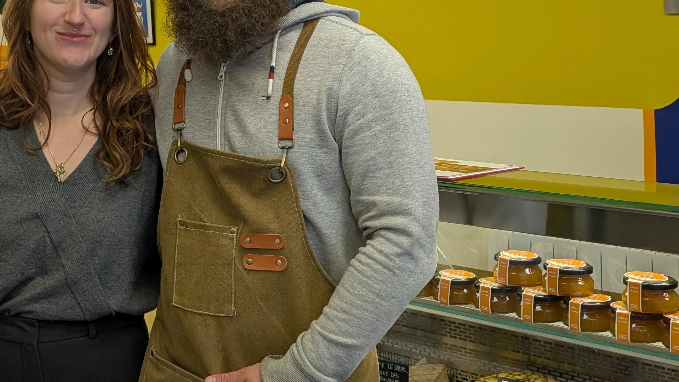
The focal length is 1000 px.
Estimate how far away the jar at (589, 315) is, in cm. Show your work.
Edges: (567, 314), (613, 314)
True span: about 7.1 cm
Apparent span = 613 - 567 = 46 px
Depth = focal length * true span / apparent span = 1000 * 7.1 / 46 = 154.3 cm
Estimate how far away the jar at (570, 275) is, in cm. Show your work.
Edges: (545, 281), (593, 281)
True span: about 7.6 cm
Apparent span = 593 - 545 = 48 px
Depth = focal length * true span / apparent span = 1000 * 7.6 / 48 = 158.3 cm
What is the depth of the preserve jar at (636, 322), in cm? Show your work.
Edges: (613, 322), (665, 322)
True span: about 7.8 cm
Apparent span = 665 - 613 = 52 px
Depth = focal length * true span / apparent span = 1000 * 7.8 / 52 = 150.0 cm
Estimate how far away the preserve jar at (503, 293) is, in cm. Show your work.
Edges: (478, 295), (521, 295)
True span: about 7.1 cm
Apparent span = 521 - 478 = 43 px
Depth = focal length * true span / apparent span = 1000 * 7.1 / 43 = 165.1 cm
